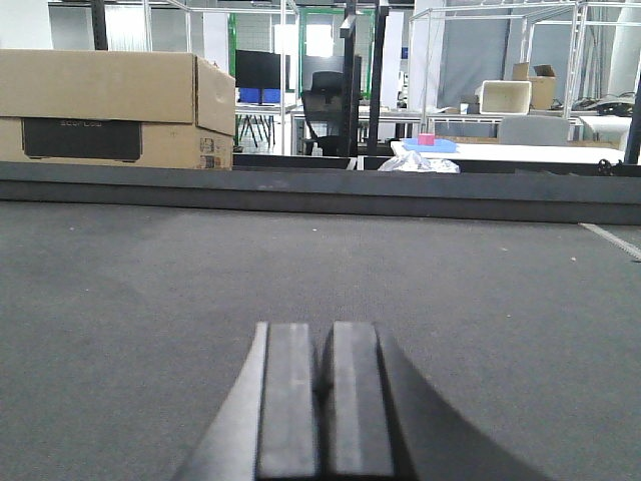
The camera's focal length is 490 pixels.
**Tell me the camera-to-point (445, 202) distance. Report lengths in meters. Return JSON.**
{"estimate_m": 0.942}

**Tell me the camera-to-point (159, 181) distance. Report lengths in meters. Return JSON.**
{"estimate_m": 0.971}

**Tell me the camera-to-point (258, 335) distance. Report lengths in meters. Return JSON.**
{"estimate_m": 0.106}

